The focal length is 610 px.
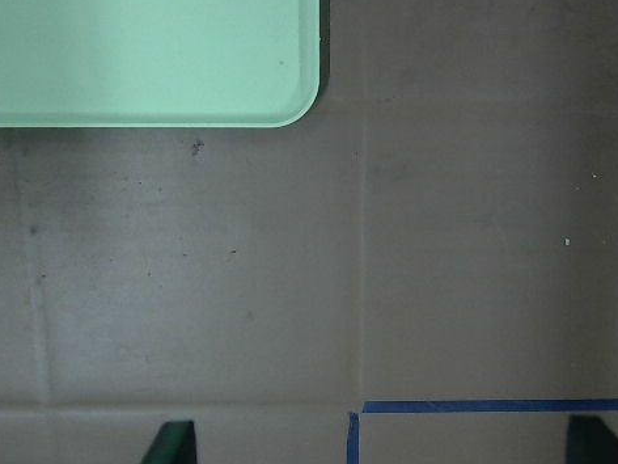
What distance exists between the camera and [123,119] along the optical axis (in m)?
0.436

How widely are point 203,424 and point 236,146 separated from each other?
22.2 cm

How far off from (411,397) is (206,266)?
7.56 inches

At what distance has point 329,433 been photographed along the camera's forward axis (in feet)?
1.612

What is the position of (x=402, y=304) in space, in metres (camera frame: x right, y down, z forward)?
(0.072, 0.056, 0.466)

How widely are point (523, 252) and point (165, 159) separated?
0.275 metres

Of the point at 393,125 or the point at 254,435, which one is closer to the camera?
the point at 393,125

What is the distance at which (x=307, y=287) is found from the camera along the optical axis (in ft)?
1.523

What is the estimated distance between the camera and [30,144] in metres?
0.443

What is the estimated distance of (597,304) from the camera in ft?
1.522

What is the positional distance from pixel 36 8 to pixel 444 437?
0.441 m

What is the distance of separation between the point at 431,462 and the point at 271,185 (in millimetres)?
260

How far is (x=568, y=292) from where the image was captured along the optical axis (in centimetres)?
46.2

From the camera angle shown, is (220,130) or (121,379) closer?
(220,130)

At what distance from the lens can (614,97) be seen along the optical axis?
428mm

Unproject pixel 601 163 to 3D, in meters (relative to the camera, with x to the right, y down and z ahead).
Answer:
(0.216, -0.051, 0.439)

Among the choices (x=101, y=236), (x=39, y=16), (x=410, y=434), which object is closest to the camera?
(x=39, y=16)

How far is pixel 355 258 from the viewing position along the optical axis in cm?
45.9

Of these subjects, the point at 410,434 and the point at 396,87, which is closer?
the point at 396,87

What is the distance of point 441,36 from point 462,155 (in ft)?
0.282

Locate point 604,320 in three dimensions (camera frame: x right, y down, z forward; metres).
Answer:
(0.230, 0.069, 0.467)

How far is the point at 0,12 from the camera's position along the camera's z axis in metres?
0.419

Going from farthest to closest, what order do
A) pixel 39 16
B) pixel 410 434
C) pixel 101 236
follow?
pixel 410 434, pixel 101 236, pixel 39 16
